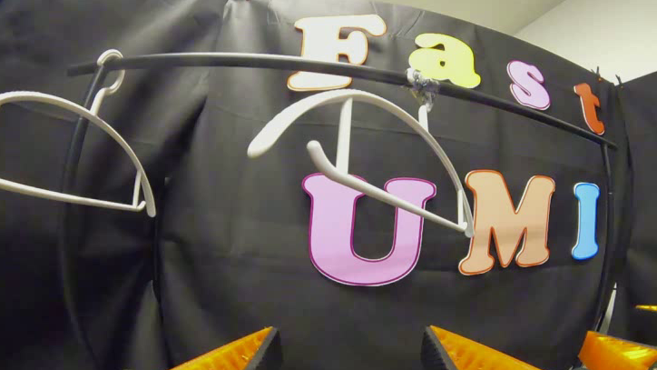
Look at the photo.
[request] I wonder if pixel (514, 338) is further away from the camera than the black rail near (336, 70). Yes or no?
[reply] yes
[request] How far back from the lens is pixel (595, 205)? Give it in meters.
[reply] ~0.649 meters
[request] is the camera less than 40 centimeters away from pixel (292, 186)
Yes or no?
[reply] no
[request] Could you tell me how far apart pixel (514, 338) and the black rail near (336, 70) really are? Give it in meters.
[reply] ~0.837 meters
